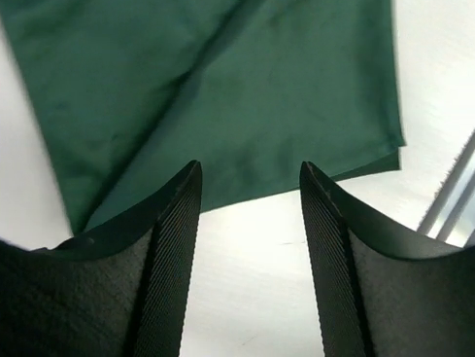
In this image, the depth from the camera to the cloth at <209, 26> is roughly 247 millimeters.
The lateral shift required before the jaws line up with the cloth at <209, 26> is 27 millimeters to the left.
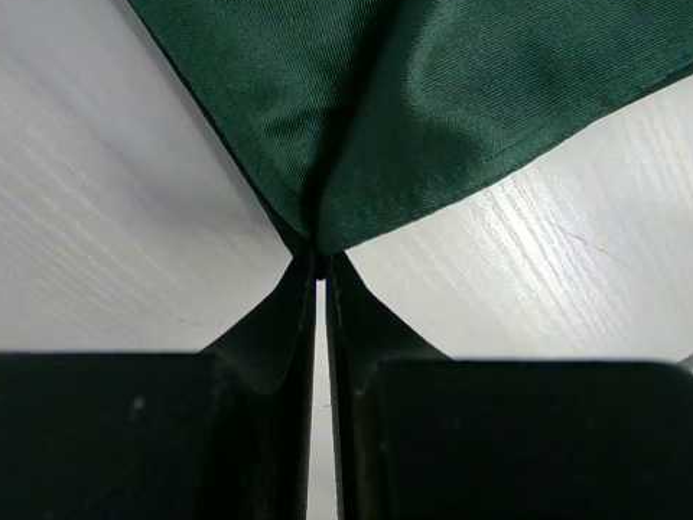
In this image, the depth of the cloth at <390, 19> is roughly 131 millimeters.
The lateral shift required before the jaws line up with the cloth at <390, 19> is 17 millimeters to the right.
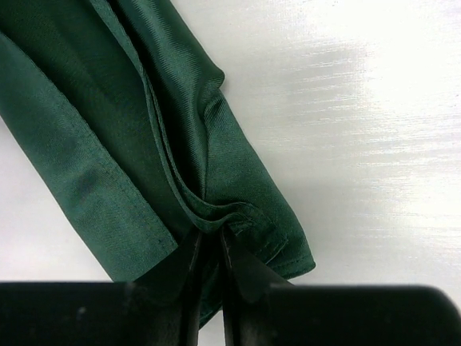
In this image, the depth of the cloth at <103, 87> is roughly 151 millimeters.
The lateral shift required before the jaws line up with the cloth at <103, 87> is 51 millimeters to the left.
